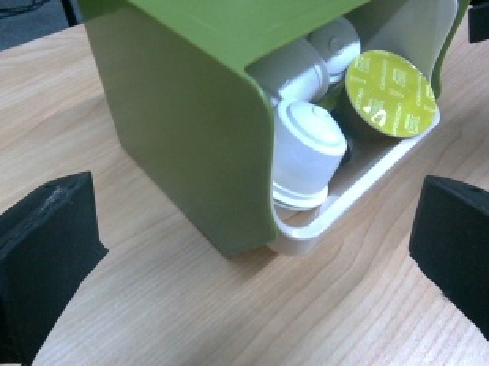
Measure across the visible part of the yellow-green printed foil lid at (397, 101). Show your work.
Real size ≈ 5.2 cm
Edge pixels: (355, 59), (424, 128)
Size in the image = √((424 − 355)² + (128 − 59)²) = 98 px
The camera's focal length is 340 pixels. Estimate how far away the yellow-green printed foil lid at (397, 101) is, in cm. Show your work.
Depth = focal length × real size / size in the image = 340 × 5.2 / 98 = 18.0 cm
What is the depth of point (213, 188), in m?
0.161
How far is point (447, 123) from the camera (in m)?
0.280
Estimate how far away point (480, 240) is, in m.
0.067
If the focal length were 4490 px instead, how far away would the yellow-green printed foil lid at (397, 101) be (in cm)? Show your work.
Depth = focal length × real size / size in the image = 4490 × 5.2 / 98 = 238.2 cm
